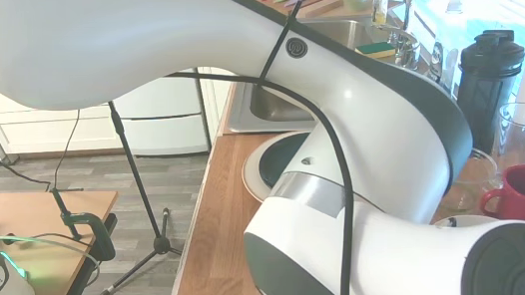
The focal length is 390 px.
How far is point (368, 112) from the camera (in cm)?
24.2
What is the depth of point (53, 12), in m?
0.212
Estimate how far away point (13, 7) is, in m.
0.208
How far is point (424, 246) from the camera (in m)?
0.175
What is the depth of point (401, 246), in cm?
18.0
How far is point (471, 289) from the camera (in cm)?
15.5
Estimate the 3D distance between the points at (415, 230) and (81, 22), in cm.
20.4
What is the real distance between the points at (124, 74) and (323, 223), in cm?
15.4
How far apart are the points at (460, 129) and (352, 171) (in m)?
0.081
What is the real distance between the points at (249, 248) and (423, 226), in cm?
9.5
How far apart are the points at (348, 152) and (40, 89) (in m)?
0.185
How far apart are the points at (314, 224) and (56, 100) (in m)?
0.173
